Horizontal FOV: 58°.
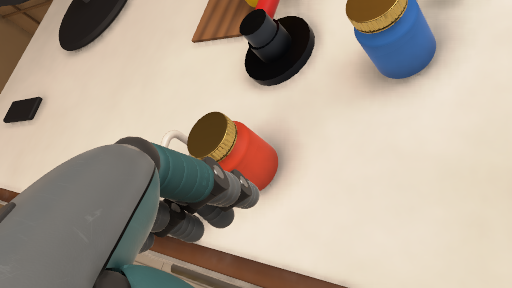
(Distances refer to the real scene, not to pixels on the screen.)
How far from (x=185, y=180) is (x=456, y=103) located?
38.7 cm

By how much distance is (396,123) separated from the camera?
19.55 inches

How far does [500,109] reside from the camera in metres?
0.437

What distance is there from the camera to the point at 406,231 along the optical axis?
0.437 m

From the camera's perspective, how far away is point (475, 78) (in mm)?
466

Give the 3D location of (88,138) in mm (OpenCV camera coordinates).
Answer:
(-320, -10, 875)

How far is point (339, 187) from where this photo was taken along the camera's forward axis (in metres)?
0.502

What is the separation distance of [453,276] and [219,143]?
260mm

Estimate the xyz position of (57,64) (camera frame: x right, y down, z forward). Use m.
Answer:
(-0.490, -0.196, 1.131)

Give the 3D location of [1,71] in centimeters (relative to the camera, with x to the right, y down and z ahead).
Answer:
(-144.4, -41.1, 260.1)

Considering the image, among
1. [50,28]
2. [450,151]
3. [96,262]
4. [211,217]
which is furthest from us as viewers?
[50,28]

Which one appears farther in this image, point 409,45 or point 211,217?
point 409,45

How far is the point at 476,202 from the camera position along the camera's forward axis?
0.412 meters

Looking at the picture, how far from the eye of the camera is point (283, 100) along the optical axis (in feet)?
2.013

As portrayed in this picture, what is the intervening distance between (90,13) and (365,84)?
2.559 ft

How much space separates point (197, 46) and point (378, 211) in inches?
18.41

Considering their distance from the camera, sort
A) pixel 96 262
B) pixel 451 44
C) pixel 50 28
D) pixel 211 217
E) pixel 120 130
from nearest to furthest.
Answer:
pixel 96 262, pixel 211 217, pixel 451 44, pixel 120 130, pixel 50 28

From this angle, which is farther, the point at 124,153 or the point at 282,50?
the point at 282,50

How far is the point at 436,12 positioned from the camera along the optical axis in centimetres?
53.2

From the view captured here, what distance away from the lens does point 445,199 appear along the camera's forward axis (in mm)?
429

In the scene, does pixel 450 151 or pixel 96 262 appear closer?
pixel 96 262

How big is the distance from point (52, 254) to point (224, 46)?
686 millimetres
